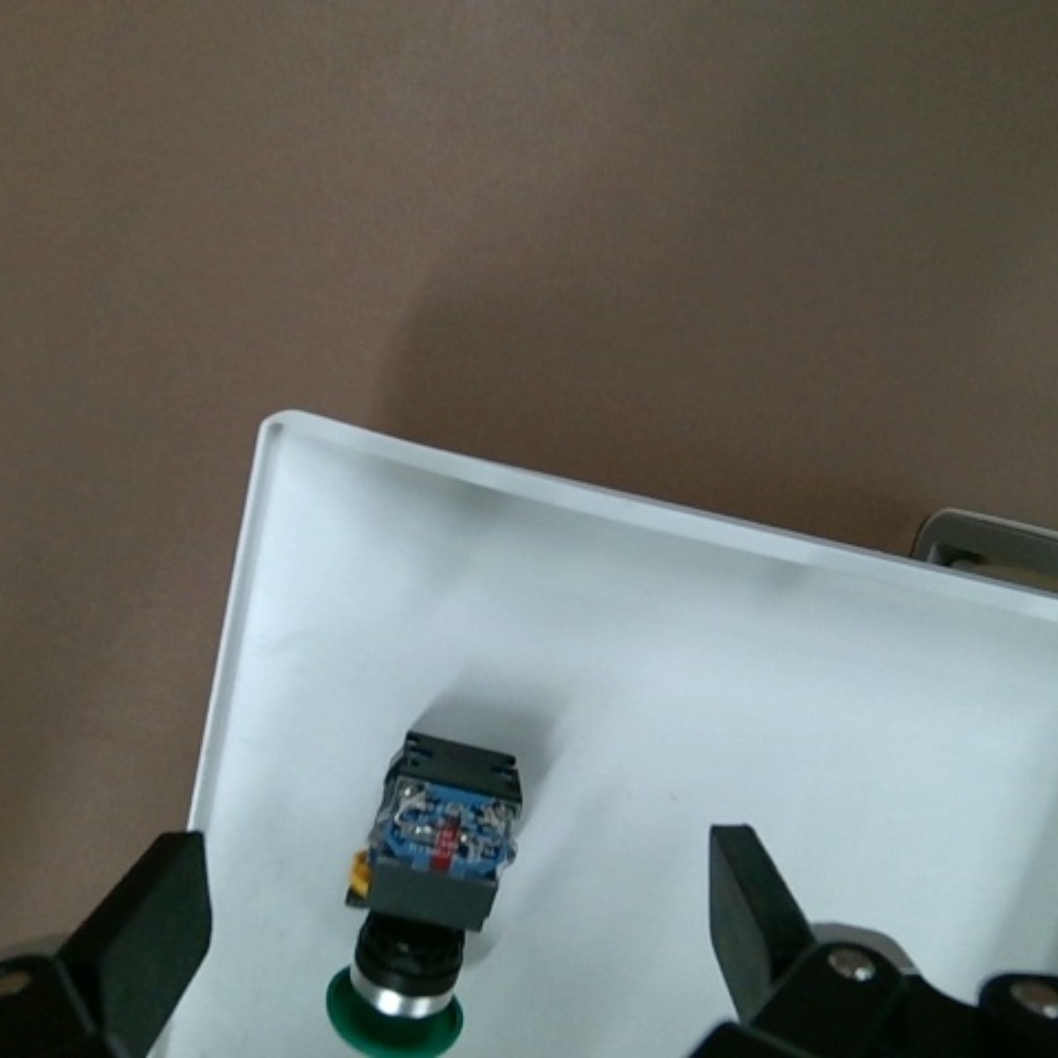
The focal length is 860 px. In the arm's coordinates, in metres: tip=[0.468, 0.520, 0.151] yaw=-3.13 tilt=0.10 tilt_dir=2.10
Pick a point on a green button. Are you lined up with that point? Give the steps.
Green button: pixel (428, 882)
Going straight down, the gripper lands at: (460, 688)
Offset right in the picture: about -0.009 m
Offset up in the picture: about -0.042 m
Picture right, in the arm's axes = (cos(yaw), sin(yaw)) = (cos(-3.13), sin(-3.13)) = (-1.000, -0.012)
Picture up, in the arm's axes = (-sin(yaw), cos(yaw)) = (0.012, -1.000)
Move = offset right * picture right + offset up * picture up = -0.009 * (-1.000, -0.012) + (-0.042) * (0.012, -1.000) = (0.008, 0.042) m
New position = tip + move = (0.468, 0.520) + (0.008, 0.042) = (0.476, 0.562) m
Length of the move = sqrt(0.008^2 + 0.042^2) = 0.043 m
Lined up (within 0.02 m)? 0.043 >= 0.02, so no
